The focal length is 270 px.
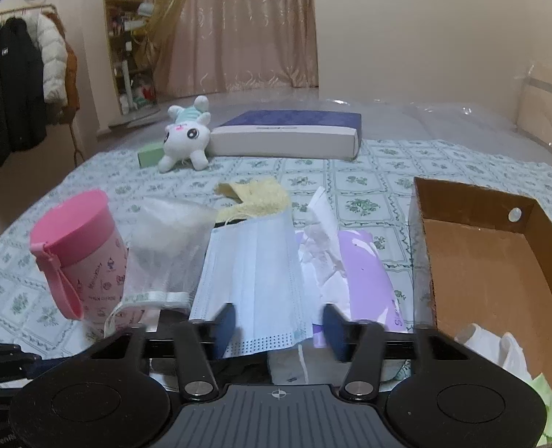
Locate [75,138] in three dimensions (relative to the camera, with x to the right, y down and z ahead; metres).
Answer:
(-1.298, -0.585, 1.365)

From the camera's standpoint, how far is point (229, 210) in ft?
1.219

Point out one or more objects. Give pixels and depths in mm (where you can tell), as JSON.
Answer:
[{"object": "white glove", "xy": [495, 349], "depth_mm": 139}, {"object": "white plush bunny", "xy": [186, 137], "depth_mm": 573}, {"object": "white mesh pouch", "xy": [166, 247]}, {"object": "light-blue face mask", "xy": [253, 279], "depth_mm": 209}, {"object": "lilac packet", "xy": [367, 269], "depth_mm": 203}, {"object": "cardboard box", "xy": [473, 211], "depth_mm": 321}]

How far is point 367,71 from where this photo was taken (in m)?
1.168

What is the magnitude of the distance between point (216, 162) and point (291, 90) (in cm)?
143.4

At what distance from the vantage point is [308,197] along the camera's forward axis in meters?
0.439

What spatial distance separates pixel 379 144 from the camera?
0.634 m

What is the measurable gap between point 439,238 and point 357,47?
3.967 feet

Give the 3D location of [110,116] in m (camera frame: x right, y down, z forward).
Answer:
(-1.207, -0.816, 1.631)

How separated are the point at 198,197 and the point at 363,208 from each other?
28.1 centimetres

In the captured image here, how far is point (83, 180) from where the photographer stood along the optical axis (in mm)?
639

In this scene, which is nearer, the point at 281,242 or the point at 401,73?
the point at 281,242

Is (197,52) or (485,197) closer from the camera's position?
(485,197)

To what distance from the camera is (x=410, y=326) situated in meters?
0.221

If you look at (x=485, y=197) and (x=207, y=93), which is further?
(x=207, y=93)

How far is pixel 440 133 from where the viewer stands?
0.726 metres

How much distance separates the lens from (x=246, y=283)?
207 millimetres

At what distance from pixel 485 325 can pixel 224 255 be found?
273mm
